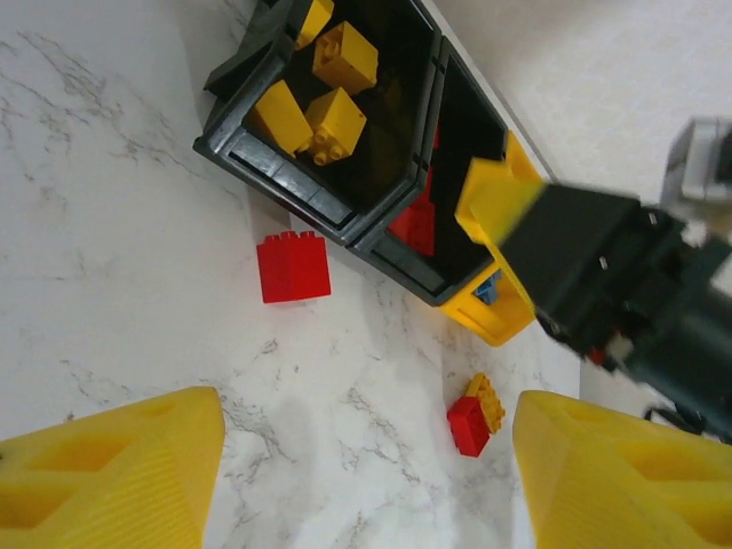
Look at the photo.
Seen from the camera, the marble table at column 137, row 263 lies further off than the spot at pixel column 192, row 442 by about 15 centimetres.
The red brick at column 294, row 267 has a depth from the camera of 27 centimetres.
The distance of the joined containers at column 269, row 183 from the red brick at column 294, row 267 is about 5 centimetres.
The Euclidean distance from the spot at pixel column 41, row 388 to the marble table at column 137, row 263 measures 7 centimetres.
